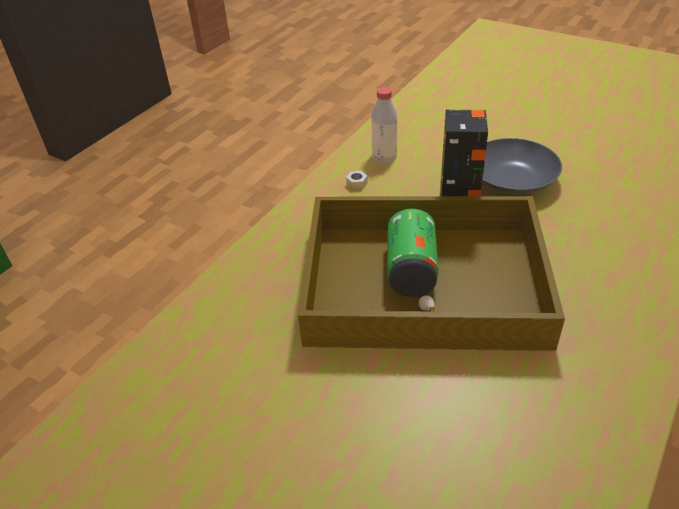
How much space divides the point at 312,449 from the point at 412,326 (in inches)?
9.33

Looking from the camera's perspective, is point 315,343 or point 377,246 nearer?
point 315,343

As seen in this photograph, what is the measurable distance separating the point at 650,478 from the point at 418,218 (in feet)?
1.735

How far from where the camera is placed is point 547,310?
1017 mm

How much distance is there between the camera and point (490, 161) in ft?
4.513

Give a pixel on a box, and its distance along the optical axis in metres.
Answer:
(463, 152), 1.144 metres

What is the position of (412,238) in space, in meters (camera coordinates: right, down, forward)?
(0.122, -0.026, 1.087)

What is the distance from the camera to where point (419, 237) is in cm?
109.1

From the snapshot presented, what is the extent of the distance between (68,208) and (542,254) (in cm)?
185.8

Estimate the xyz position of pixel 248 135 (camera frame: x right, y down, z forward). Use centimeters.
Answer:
(-37.7, -49.3, 266.6)

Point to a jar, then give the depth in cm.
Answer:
(412,253), 106.0 cm

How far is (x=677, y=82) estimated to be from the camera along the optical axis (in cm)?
160.9

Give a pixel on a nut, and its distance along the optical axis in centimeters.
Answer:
(356,180), 133.5 centimeters

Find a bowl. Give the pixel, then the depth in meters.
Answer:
[519, 166], 1.370 meters

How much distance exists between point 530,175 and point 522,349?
1.552ft

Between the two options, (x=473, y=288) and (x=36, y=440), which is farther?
(x=473, y=288)

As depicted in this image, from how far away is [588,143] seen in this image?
1428 millimetres

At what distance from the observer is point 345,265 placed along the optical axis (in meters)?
1.171

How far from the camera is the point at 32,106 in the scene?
8.065 feet

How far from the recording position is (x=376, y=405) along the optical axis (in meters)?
0.949

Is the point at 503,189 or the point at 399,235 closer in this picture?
the point at 399,235
